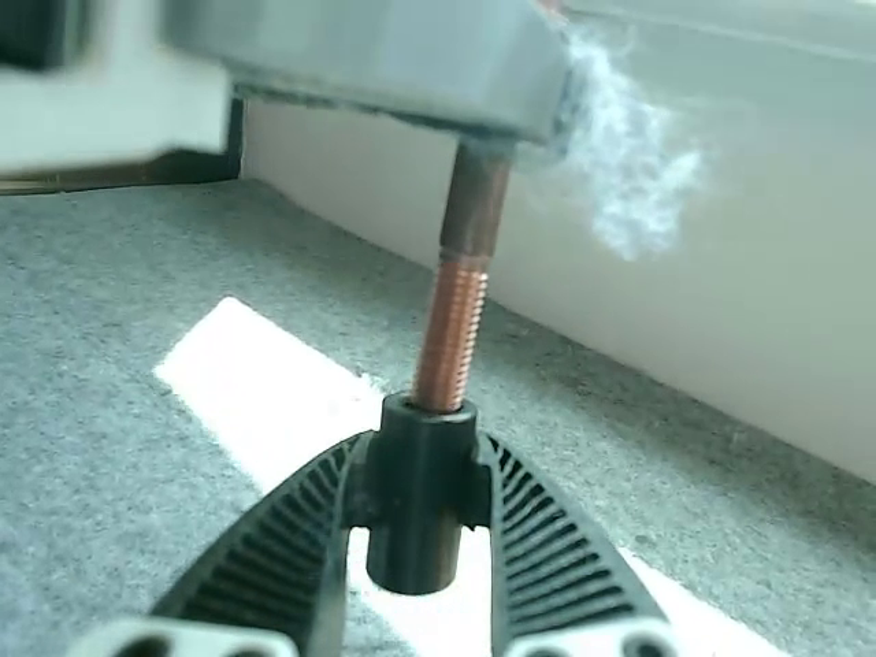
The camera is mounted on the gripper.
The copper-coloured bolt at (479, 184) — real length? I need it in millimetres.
45 millimetres.
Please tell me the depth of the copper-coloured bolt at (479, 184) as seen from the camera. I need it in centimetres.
10.4 centimetres.
